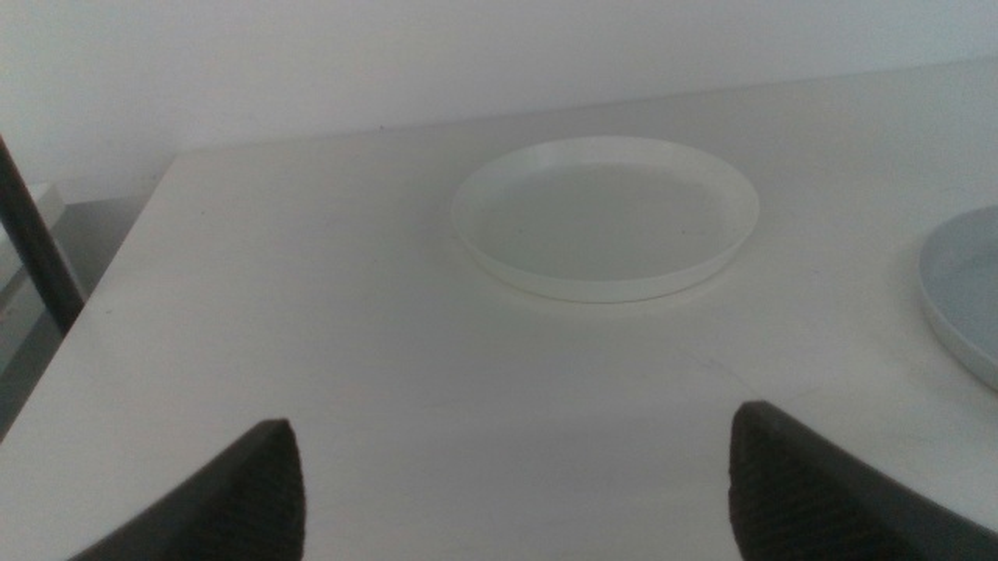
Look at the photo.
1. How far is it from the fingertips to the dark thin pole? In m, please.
0.396 meters, roughly.
